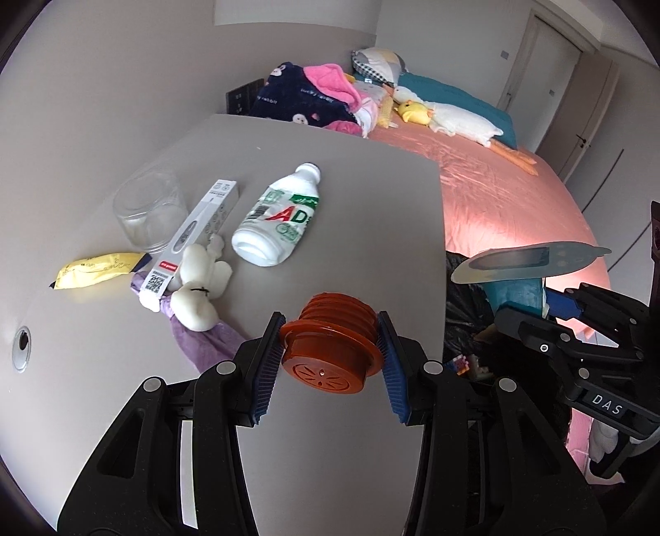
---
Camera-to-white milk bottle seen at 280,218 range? Around 23.9 centimetres.
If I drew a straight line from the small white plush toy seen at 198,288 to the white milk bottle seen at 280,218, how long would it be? Around 10.3 centimetres.
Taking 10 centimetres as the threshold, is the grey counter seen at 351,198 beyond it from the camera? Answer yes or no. Yes.
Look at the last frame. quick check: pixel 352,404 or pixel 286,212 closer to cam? Pixel 352,404.
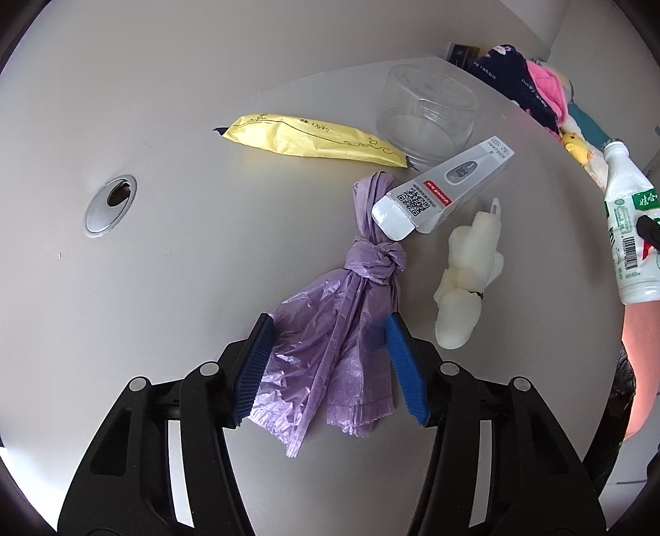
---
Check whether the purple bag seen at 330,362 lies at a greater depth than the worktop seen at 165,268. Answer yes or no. No.
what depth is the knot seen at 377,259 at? Around 13.6 centimetres.
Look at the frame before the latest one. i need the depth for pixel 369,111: Around 83.3 centimetres.
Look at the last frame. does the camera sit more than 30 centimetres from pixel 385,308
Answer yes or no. No.
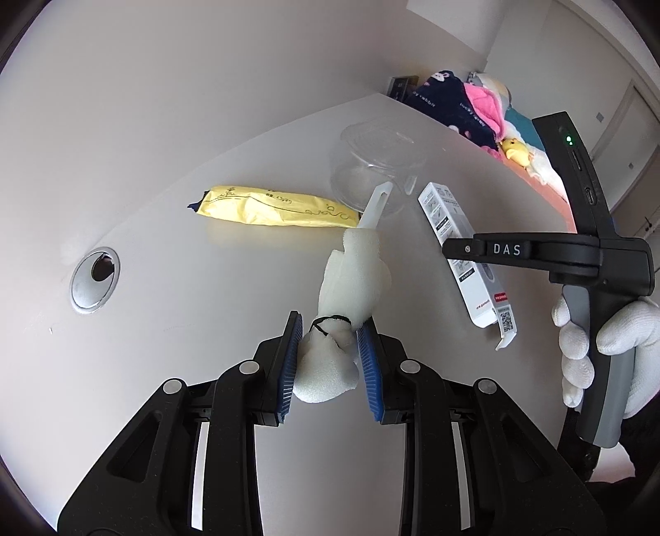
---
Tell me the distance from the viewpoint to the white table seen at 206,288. Around 17.2 centimetres.
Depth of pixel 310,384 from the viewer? Around 9.8 centimetres.
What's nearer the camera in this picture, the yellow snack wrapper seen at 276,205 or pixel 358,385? Pixel 358,385.
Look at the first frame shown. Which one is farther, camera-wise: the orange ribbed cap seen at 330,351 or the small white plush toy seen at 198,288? The small white plush toy.
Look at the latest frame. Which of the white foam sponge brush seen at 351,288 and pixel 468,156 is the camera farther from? Pixel 468,156.
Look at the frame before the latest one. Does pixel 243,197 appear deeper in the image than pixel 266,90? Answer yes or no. No.
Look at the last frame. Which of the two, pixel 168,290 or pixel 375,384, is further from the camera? Pixel 168,290.
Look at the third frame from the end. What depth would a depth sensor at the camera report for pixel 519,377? Around 40.0 centimetres.
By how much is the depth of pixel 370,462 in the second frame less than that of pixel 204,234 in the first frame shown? 13.2 centimetres.
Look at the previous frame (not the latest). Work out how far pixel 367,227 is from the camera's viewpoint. Around 15.1 centimetres.
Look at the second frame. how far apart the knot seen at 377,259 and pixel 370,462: Around 11.1 centimetres.
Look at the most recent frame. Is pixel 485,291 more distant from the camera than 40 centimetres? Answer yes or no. No.
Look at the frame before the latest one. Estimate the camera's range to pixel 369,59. Around 27.8 centimetres.
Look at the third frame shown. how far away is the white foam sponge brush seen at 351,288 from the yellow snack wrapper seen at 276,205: Around 10.9 centimetres.
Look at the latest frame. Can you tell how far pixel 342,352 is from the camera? Around 10.5 centimetres.
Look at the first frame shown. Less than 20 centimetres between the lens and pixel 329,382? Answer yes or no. Yes.
